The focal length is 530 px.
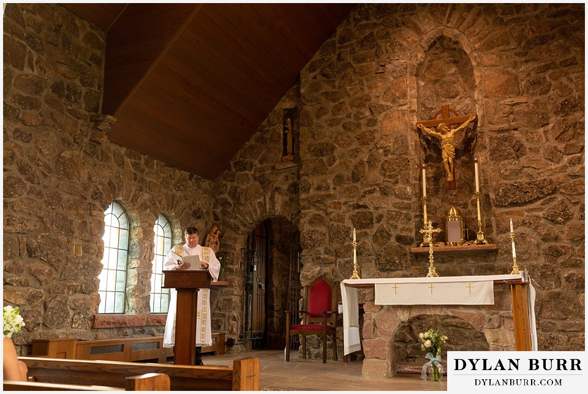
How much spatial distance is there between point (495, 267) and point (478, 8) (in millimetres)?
3435

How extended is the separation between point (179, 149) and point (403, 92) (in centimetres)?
323

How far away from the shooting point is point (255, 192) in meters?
8.19

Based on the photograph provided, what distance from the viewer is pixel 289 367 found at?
6.10 meters

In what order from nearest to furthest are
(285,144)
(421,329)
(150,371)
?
(150,371) → (421,329) → (285,144)

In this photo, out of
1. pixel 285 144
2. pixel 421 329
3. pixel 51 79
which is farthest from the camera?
pixel 285 144

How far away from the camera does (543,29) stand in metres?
6.68

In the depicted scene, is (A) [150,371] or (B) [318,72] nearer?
(A) [150,371]

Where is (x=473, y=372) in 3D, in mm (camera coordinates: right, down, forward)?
(1185, 1163, 3498)

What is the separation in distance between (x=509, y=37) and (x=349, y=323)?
4295mm

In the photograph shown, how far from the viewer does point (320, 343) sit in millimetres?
7141

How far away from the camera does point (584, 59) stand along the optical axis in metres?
6.40

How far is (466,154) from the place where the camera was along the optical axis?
7133 mm

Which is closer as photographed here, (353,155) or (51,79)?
(51,79)

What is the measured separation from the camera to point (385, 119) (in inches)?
287

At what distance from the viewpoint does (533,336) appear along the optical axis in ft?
15.1

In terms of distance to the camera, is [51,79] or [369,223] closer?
[51,79]

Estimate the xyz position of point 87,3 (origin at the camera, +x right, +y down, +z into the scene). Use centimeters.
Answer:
(-232, -217, 594)

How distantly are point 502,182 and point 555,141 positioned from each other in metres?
0.78

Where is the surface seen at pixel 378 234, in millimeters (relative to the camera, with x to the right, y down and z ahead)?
(1128, 505, 7031)

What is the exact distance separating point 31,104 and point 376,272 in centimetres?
451

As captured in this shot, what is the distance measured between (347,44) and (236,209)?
9.85 feet

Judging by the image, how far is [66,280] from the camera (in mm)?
5695
